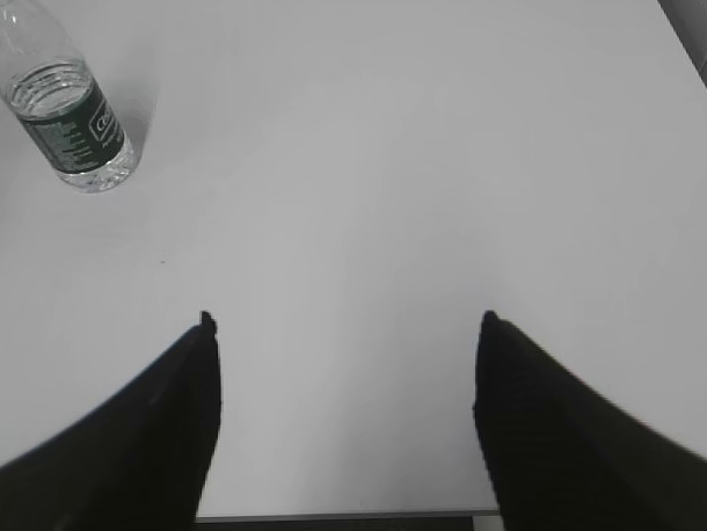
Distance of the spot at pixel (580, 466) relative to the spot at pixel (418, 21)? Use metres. roughly 0.575 m
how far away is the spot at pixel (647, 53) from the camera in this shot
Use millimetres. roughly 537 mm
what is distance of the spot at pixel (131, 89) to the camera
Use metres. roughly 0.528 m
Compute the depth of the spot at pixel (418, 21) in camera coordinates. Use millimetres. roughly 577 mm
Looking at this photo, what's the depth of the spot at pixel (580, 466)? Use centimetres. roughly 7.5 cm
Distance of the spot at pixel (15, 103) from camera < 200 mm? no
